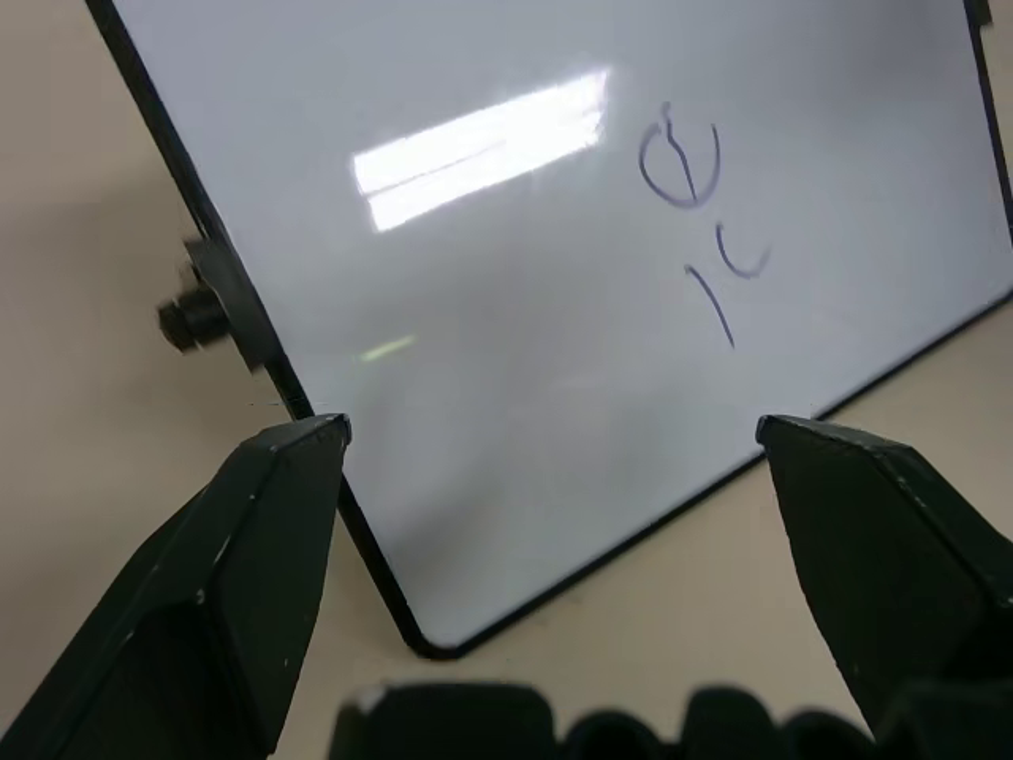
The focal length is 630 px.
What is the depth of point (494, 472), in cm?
17.0
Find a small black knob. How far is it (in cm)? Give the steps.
Position in the image: (190, 315)
Edge pixels: (167, 337), (219, 304)
Size in the image = sqrt((219 - 167)**2 + (337 - 304)**2) = 62 px
Actual size ~ 1.4 cm
Distance from the camera = focal length * actual size / size in the image = 630 * 1.4 / 62 = 14.2 cm
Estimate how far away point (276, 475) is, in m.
0.073
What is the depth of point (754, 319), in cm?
20.2
